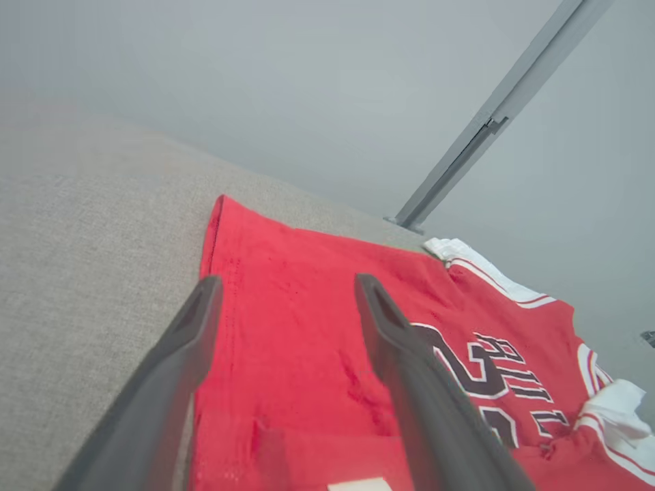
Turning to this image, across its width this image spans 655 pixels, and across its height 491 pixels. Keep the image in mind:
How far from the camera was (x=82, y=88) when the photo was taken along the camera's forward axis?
516 millimetres

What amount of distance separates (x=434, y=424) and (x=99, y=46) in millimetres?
657

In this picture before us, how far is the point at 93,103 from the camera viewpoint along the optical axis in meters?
0.531

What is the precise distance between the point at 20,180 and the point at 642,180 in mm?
1035

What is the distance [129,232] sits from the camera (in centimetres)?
20.8

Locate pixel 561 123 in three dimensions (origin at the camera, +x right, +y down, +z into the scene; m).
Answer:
(0.436, -0.227, 0.661)

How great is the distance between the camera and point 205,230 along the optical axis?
0.245 m

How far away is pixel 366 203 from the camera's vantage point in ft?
2.394

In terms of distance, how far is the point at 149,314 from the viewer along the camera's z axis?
0.172m

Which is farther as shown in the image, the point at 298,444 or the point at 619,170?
the point at 619,170

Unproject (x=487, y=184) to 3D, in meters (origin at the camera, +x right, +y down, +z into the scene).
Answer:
(0.335, -0.127, 0.737)

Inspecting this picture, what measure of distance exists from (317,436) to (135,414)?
116 mm

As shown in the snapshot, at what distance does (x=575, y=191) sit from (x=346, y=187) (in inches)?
19.60

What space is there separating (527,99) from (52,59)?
80.1cm

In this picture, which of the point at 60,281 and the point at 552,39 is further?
the point at 552,39

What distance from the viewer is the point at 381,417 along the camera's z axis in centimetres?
18.8

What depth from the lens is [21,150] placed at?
0.222m

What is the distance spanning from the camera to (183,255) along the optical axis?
215mm

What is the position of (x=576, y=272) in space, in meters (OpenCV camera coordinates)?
(0.654, 0.072, 0.921)

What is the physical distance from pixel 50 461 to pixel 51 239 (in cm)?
12.2

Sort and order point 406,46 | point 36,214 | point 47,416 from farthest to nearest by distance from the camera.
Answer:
point 406,46 → point 36,214 → point 47,416

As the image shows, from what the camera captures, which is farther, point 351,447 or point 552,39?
point 552,39

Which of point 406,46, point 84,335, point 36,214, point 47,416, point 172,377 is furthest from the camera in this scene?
point 406,46
